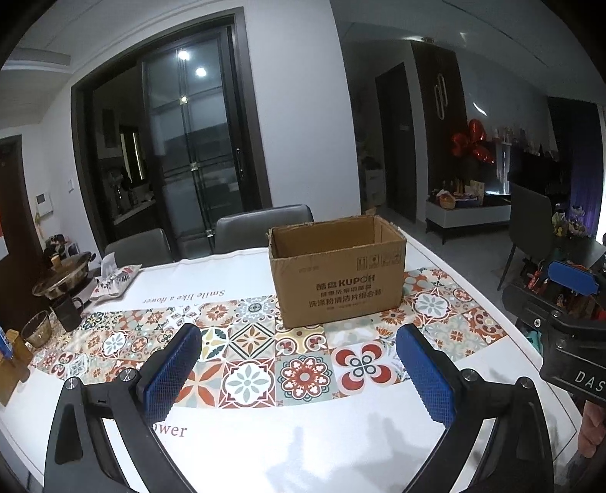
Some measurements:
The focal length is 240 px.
[INFO] viewer distance to the spot at (340, 102): 1.3 m
[INFO] the spot at (439, 275) distance from lens: 0.5 m
[INFO] the spot at (199, 155) depth value: 1.4 m
[INFO] the spot at (370, 136) depth estimate: 3.5 m
